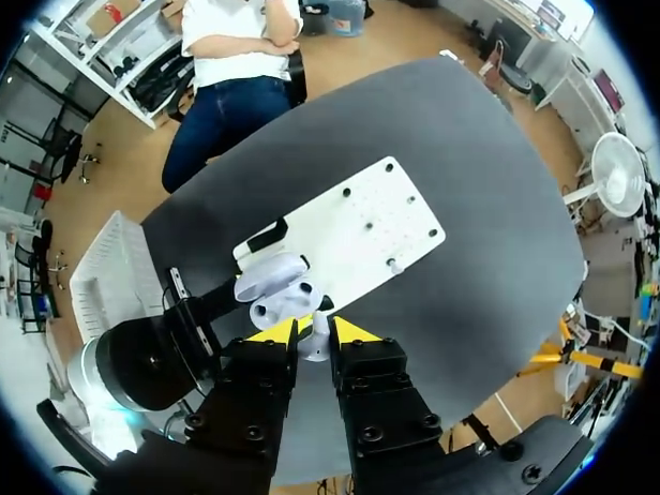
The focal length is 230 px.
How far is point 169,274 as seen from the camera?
0.157m

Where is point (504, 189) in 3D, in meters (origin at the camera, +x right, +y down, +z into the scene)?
(0.331, -0.106, 0.325)

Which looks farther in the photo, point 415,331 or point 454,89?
point 454,89

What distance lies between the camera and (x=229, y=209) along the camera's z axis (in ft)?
1.155

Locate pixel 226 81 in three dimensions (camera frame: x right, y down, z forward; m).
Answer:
(-0.347, -0.561, 0.558)

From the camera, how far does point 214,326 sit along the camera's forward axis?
0.333 m

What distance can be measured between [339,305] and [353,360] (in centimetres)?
24.7

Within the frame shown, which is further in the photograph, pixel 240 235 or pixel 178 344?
pixel 240 235

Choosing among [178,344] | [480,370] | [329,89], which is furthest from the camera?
[329,89]

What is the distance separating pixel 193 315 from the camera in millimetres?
148

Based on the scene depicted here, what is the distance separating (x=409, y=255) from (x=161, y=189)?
164.0cm

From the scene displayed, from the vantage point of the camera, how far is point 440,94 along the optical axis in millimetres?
352

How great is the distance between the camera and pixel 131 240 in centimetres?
30.8

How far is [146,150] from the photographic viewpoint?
1.280m

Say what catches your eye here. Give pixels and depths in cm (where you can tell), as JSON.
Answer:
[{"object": "open case", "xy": [275, 291], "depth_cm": 13.9}, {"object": "small pale earbud", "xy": [312, 347]}]

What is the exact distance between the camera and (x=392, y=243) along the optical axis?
0.323m

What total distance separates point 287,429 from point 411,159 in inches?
20.43

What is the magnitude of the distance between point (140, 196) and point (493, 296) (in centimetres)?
199.6
